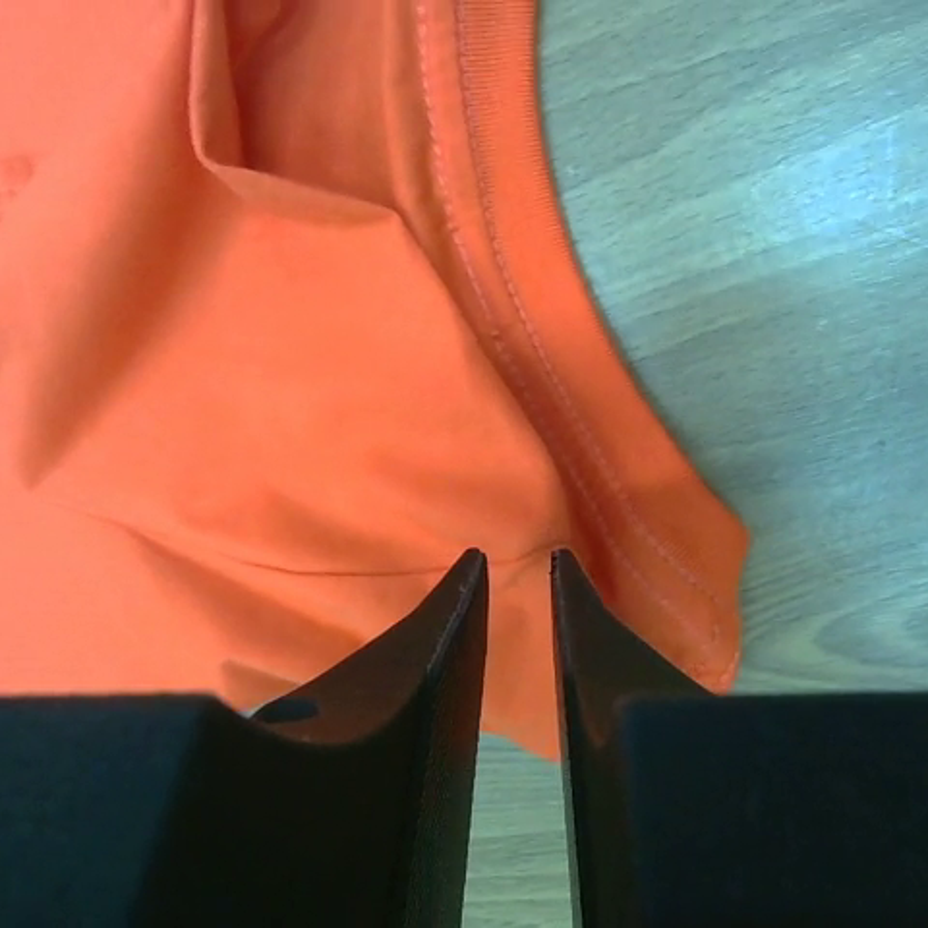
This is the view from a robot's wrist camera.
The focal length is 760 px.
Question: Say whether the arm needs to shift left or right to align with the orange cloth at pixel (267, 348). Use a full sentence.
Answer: In the photo, the orange cloth at pixel (267, 348) is found to the left of the gripper.

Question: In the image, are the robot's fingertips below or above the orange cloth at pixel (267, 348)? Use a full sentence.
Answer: In the image, the robot's fingertips are below the orange cloth at pixel (267, 348).

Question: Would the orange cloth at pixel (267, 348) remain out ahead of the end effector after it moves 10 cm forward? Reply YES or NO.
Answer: NO

